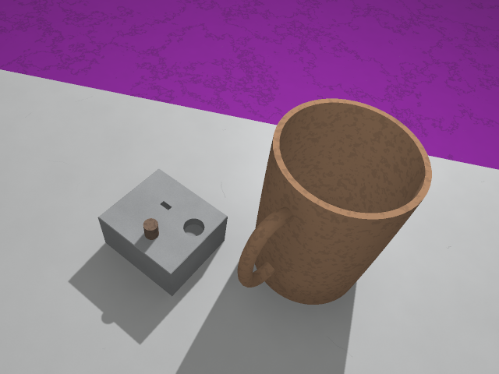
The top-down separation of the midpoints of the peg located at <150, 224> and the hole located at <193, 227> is 3cm.
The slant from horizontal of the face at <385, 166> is 89 degrees.
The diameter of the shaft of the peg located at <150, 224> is 1cm.
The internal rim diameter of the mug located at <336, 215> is 9cm.
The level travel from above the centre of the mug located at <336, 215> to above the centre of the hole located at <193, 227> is 10cm.
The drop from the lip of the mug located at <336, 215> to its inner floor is 12cm.
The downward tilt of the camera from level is 52 degrees.
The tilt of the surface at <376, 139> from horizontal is 89 degrees.
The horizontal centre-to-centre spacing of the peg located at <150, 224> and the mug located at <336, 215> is 13cm.
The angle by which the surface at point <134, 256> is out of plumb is 0 degrees.
